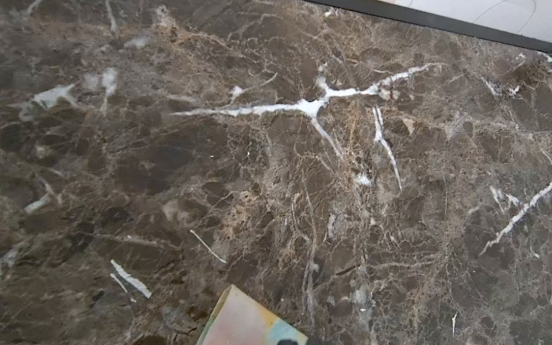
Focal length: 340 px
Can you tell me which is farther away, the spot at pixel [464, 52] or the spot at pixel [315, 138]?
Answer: The spot at pixel [464, 52] is the more distant one.
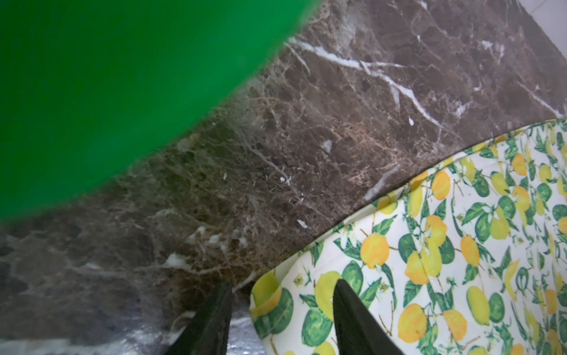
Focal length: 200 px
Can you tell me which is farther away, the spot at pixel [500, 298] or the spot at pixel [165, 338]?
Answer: The spot at pixel [500, 298] is the more distant one.
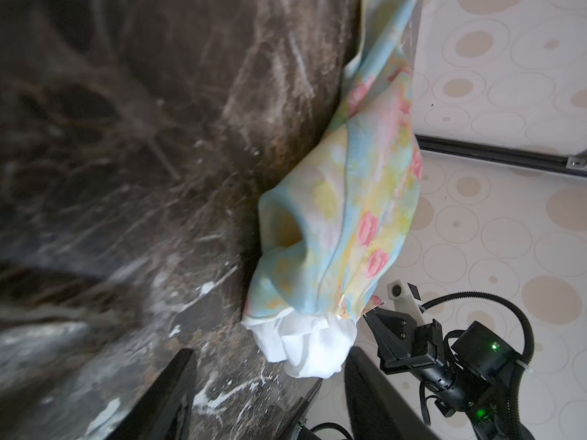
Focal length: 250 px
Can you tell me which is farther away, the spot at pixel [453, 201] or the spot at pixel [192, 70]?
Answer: The spot at pixel [453, 201] is the more distant one.
